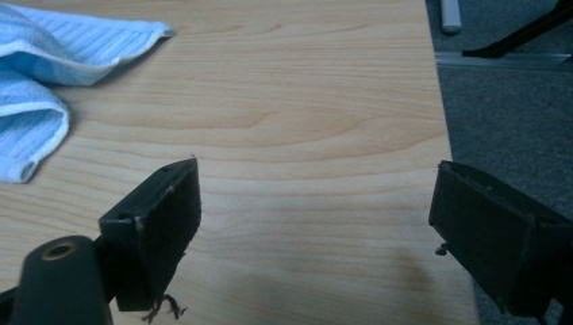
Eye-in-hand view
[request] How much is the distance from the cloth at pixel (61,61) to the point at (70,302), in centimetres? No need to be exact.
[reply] 20
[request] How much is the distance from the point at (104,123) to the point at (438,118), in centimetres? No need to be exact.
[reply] 19
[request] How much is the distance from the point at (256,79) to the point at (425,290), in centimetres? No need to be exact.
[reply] 15
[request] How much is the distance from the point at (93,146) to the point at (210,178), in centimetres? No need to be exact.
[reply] 8
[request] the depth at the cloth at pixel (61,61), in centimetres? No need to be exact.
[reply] 19
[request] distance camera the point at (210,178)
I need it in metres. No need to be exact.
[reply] 0.15
